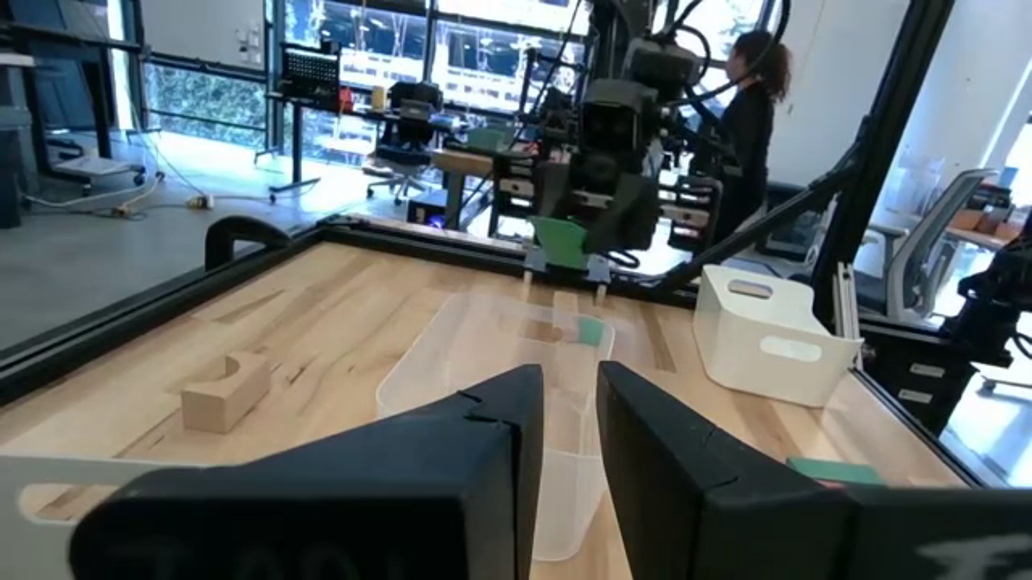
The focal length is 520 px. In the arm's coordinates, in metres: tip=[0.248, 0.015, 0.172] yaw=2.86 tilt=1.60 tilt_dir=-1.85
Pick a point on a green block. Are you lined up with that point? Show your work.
Green block: pixel (840, 472)
Where the gripper would land if it went straight down: below the picture
Gap right in the picture ≈ 0.284 m
Gap up in the picture ≈ 0.259 m
Picture right, in the arm's axes = (cos(yaw), sin(yaw)) = (cos(2.86), sin(2.86)) = (-0.961, 0.278)
Picture up, in the arm's axes = (-sin(yaw), cos(yaw)) = (-0.278, -0.961)
Move = gap right × picture right + gap up × picture up = 0.284 × (-0.961, 0.278) + 0.259 × (-0.278, -0.961) = (-0.345, -0.170) m
Goal = tip + move = (0.248, 0.015) + (-0.345, -0.170) = (-0.097, -0.155) m
Distance to move = √((-0.345)² + (-0.170)²) = 0.385 m
Lined up (within 0.02 m)? 0.385 ≥ 0.02, so no
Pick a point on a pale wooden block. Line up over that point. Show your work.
Pale wooden block: pixel (220, 400)
Where the gripper would land if it went straight down: below the picture
Gap right in the picture ≈ -0.187 m
Gap up in the picture ≈ 0.206 m
Picture right, in the arm's axes = (cos(yaw), sin(yaw)) = (cos(2.86), sin(2.86)) = (-0.961, 0.278)
Picture up, in the arm's axes = (-sin(yaw), cos(yaw)) = (-0.278, -0.961)
Move = gap right × picture right + gap up × picture up = -0.187 × (-0.961, 0.278) + 0.206 × (-0.278, -0.961) = (0.122, -0.250) m
Goal = tip + move = (0.248, 0.015) + (0.122, -0.250) = (0.370, -0.235) m
Distance to move = √(0.122² + (-0.250)²) = 0.278 m
Lined up before the move (within 0.02 m)? 0.278 ≥ 0.02, so no
